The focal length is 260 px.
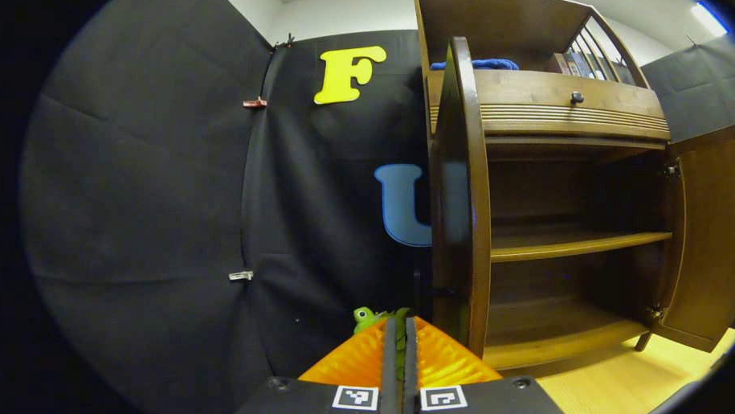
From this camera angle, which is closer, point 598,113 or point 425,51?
point 598,113

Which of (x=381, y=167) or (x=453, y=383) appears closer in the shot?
(x=453, y=383)

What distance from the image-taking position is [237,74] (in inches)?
29.39

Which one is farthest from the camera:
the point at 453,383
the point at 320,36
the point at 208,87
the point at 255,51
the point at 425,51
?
the point at 320,36

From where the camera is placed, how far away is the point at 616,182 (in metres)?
0.481

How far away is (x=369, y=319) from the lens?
22.39 inches

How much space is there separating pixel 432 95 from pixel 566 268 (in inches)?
30.92

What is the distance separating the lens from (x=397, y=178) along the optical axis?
0.907 meters

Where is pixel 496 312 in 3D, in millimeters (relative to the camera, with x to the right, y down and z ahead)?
(407, 396, 693)

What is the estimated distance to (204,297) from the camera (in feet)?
1.946

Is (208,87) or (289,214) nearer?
(208,87)

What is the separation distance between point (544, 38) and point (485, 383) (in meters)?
1.107

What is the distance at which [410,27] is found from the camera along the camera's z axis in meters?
0.956

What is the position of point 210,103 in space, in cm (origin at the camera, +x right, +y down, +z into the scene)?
(-50.8, -35.9, 64.2)

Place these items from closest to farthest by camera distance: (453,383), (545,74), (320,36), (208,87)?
1. (453,383)
2. (545,74)
3. (208,87)
4. (320,36)

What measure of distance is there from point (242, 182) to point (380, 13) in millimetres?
1179

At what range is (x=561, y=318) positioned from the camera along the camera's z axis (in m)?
0.530

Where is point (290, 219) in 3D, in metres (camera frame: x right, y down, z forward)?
(-0.283, 0.054, 0.910)

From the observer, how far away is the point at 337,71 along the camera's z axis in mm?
933

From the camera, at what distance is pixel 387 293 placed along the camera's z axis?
90.7 cm

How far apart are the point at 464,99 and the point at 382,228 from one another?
2.560ft

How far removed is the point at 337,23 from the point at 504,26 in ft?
2.785

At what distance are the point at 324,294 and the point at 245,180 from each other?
1.814ft
